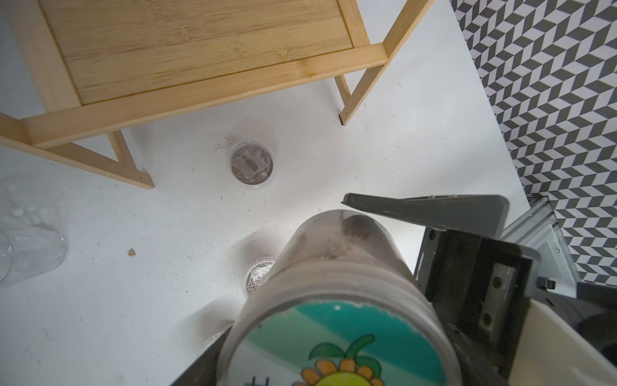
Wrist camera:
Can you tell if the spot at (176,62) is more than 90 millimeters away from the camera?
yep

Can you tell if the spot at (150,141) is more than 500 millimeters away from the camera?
nope

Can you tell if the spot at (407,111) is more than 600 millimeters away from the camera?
nope

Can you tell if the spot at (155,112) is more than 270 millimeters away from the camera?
nope

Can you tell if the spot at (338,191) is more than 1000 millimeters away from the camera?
nope

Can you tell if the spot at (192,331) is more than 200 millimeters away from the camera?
yep

